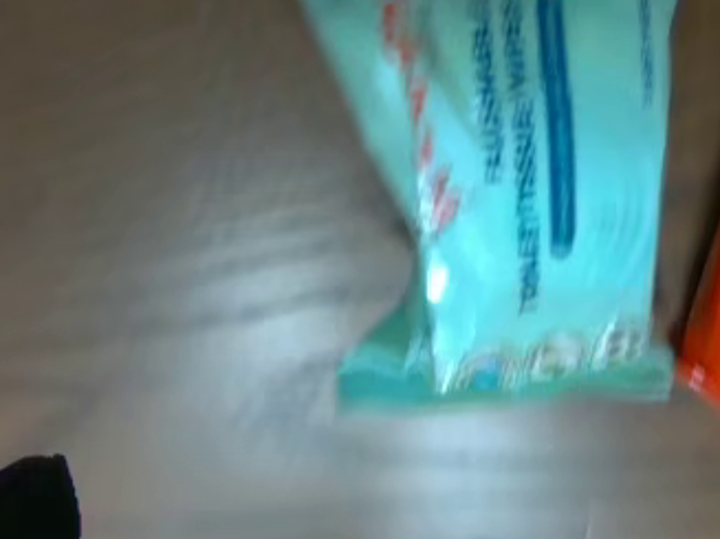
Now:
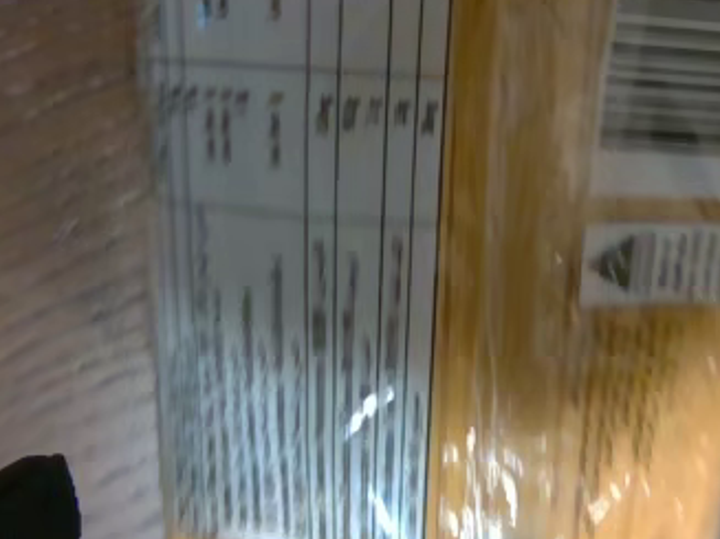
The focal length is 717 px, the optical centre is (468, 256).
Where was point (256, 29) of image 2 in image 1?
out of view
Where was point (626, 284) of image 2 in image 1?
out of view
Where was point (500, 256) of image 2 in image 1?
out of view
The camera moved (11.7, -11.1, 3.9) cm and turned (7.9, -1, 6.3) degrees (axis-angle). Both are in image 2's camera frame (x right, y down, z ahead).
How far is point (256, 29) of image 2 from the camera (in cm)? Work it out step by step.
Match in image 1: out of view, so can't triangulate
Estimated depth: about 7.8 cm
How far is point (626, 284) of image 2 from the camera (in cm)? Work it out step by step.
Match in image 1: out of view, so can't triangulate
Estimated depth: about 8.9 cm
